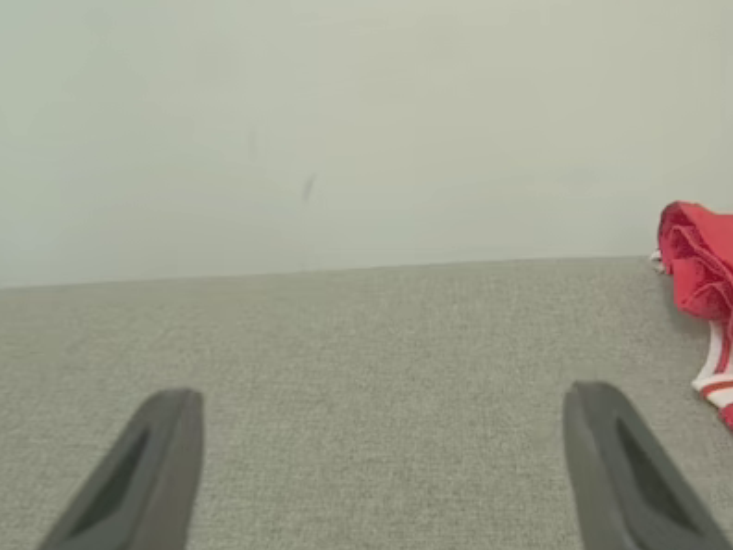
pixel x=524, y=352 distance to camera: 35.6 centimetres
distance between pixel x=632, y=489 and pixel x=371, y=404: 24.2 centimetres
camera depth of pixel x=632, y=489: 8.9 centimetres
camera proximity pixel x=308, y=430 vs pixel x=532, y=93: pixel x=308, y=430
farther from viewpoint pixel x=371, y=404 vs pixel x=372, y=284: pixel x=372, y=284
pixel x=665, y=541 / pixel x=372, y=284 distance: 36.8 centimetres
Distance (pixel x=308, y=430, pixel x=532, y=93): 33.7 centimetres
